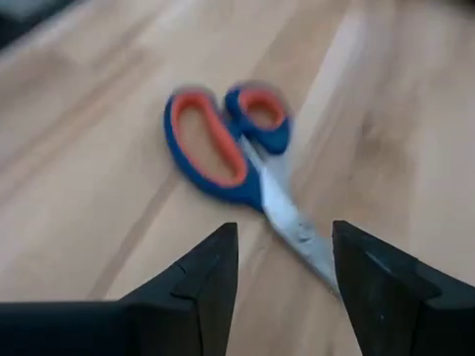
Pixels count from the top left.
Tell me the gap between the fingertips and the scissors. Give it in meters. 0.065
